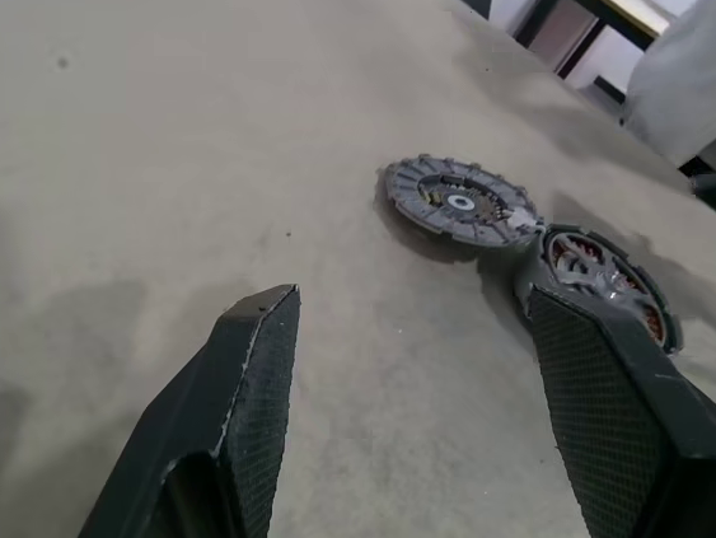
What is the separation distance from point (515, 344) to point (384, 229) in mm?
80

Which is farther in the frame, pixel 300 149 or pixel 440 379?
pixel 300 149

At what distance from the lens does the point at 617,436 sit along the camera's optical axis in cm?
7.0

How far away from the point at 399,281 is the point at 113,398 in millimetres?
122

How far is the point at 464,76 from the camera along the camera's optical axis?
43.8 cm

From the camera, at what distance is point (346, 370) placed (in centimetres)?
17.5

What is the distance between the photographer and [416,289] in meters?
0.221

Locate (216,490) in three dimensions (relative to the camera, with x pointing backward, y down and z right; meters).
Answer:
(-0.062, 0.027, -0.017)

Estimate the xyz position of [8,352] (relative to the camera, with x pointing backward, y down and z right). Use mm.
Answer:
(-133, 22, -92)

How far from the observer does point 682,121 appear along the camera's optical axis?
1.768 feet

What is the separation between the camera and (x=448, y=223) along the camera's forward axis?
0.788 ft

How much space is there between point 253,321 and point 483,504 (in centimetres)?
12.0

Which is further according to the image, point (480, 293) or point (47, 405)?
point (480, 293)

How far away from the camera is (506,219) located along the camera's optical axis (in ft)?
0.857

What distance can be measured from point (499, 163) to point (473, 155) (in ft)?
0.073

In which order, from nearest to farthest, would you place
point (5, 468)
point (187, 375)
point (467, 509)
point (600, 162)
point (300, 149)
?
point (187, 375), point (5, 468), point (467, 509), point (300, 149), point (600, 162)

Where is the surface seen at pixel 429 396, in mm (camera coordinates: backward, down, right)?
(-183, 47, 26)

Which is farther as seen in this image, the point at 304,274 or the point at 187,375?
the point at 304,274

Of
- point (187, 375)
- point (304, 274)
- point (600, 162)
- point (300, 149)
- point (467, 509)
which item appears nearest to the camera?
point (187, 375)

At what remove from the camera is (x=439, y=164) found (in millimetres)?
293

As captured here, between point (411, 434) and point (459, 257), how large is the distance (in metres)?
0.108

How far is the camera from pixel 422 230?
253mm

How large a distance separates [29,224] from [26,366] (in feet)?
0.169
